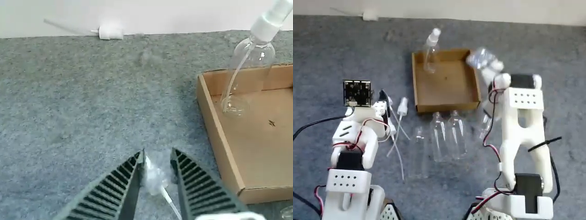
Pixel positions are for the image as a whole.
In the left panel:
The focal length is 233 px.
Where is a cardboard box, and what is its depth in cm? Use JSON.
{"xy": [269, 133], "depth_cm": 28.2}
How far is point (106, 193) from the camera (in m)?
0.101
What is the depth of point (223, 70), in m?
0.294
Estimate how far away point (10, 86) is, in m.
0.345
